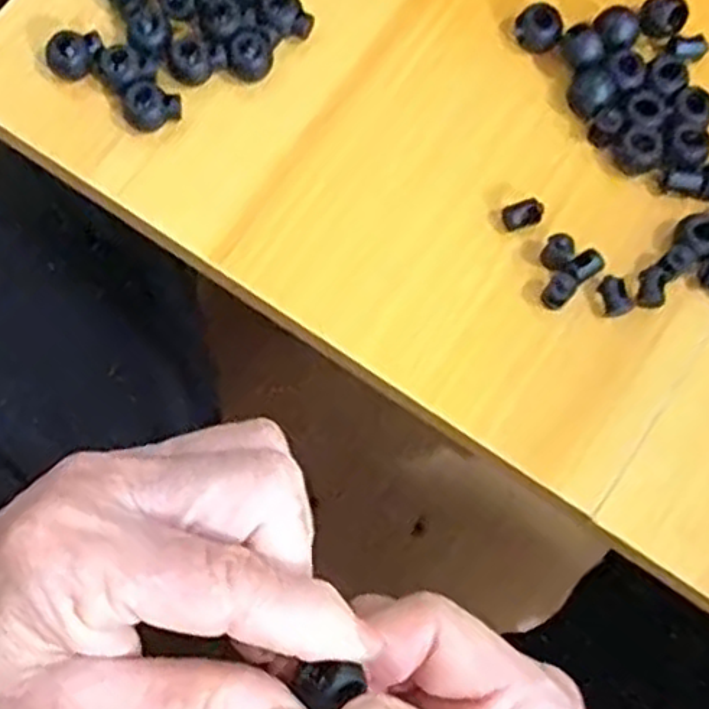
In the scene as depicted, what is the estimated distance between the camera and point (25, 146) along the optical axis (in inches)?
13.91

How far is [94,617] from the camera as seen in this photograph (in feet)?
0.620

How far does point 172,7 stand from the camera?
14.12 inches

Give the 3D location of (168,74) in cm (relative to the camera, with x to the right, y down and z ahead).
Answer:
(-7.1, -10.6, 35.7)

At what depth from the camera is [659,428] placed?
0.334 m

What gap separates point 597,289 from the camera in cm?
34.8

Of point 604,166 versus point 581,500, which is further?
point 604,166

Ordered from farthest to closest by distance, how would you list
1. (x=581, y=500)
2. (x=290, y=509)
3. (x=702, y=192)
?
(x=702, y=192)
(x=581, y=500)
(x=290, y=509)

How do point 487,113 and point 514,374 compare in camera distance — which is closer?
point 514,374

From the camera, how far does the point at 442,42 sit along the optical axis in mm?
379

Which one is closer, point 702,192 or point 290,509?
point 290,509

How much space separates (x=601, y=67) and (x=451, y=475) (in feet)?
0.543

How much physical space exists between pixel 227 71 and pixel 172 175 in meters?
0.046

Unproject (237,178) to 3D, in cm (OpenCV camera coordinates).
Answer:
(-4.5, -6.6, 35.2)

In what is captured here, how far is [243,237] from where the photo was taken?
1.134 ft

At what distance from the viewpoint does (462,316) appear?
341mm

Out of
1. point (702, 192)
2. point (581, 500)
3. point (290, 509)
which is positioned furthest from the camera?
point (702, 192)

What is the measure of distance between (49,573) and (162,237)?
18.7 centimetres

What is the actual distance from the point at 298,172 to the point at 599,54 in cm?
12.3

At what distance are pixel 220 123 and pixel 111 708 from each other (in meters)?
0.234

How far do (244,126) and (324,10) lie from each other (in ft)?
0.195

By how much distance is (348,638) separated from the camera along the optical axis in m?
0.209

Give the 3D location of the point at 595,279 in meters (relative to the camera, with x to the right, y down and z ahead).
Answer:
(0.087, -0.027, 0.348)
